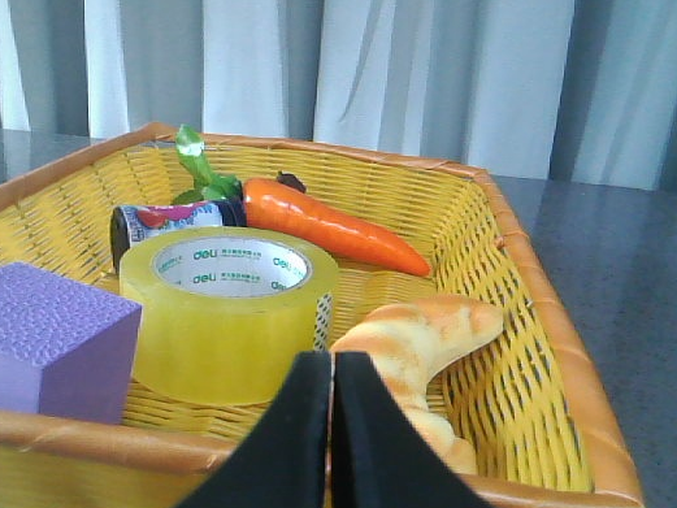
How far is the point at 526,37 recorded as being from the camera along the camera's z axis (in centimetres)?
68.9

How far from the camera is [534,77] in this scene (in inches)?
27.80

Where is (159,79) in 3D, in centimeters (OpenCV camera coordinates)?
(-21.3, -20.6, 75.5)

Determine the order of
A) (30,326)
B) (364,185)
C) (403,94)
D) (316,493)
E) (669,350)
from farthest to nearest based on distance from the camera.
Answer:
(403,94) → (364,185) → (669,350) → (30,326) → (316,493)

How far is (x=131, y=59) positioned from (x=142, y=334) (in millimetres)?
522

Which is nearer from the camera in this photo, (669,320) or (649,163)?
(669,320)

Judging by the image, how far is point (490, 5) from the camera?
0.687m

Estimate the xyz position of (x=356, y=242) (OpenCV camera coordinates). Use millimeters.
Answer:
(13, -8, 440)

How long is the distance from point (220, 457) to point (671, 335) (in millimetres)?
345

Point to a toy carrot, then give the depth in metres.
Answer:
[329, 224], 0.437 metres

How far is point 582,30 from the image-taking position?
2.307ft

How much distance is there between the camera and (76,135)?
31.58 inches

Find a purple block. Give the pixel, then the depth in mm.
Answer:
[17, 333], 225 mm

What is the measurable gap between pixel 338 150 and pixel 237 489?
1.540 feet

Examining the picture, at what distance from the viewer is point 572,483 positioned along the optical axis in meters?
0.187

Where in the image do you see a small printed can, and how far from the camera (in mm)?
[166,220], 394 mm

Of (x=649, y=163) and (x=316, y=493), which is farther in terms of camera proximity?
(x=649, y=163)

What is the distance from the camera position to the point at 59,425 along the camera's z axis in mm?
182

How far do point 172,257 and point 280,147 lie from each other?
21.1cm

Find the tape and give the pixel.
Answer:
[229,313]

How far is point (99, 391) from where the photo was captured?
0.813 feet
